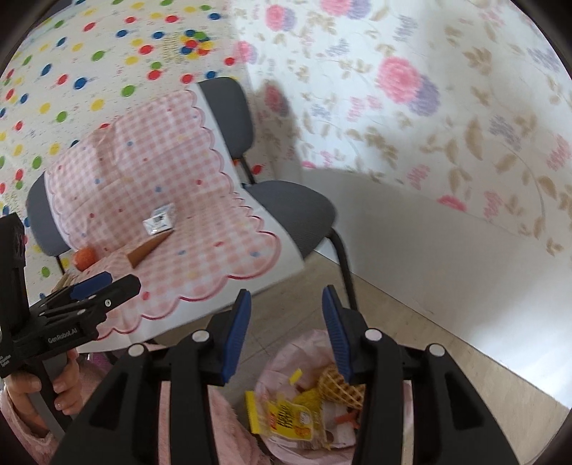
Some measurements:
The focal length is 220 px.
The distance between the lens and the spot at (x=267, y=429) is 24.4 centimetres.
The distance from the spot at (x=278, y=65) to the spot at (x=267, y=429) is 93.2 centimetres.
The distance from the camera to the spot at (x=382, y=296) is 72.7 centimetres.
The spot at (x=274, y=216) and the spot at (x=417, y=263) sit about 44.2 centimetres from each other.
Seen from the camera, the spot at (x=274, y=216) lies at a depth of 37.7 centimetres.
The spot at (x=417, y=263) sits 54.6 centimetres from the camera.
